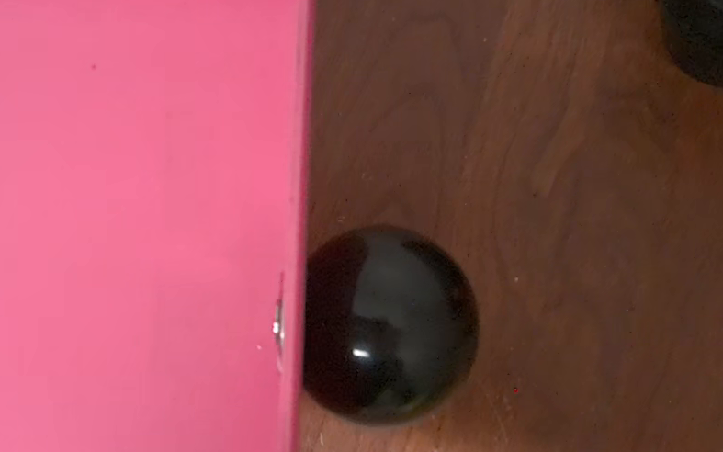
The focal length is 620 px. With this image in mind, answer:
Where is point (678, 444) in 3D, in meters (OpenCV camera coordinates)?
(0.089, 0.059, 0.184)

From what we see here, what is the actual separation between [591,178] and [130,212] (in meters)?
0.141

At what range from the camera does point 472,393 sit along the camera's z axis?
0.645 feet

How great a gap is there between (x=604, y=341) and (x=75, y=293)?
151 millimetres

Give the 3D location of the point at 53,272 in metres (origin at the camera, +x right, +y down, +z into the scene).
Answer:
(-0.073, 0.010, 0.137)

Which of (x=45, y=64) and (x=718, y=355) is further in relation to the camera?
(x=718, y=355)

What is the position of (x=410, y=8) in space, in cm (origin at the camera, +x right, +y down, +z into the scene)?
(1.5, -7.0, 23.2)

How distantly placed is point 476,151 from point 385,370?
97 millimetres

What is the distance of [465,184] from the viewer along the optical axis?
0.213m

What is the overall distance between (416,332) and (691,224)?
0.103 m

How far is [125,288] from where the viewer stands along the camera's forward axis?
137mm

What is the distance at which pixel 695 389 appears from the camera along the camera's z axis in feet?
0.615

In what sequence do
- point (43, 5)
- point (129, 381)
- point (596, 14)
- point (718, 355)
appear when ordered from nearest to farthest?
1. point (129, 381)
2. point (43, 5)
3. point (718, 355)
4. point (596, 14)

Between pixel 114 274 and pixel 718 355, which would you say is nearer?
pixel 114 274

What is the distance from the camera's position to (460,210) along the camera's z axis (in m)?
0.211

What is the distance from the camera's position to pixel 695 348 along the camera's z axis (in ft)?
0.623

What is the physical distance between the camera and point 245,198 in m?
0.146

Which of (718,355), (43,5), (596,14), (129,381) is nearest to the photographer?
(129,381)

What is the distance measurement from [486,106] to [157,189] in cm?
11.9

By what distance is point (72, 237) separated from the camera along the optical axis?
139 millimetres

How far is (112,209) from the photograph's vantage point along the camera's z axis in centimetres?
14.2

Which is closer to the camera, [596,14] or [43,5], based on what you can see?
[43,5]

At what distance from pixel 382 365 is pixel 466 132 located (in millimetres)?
101
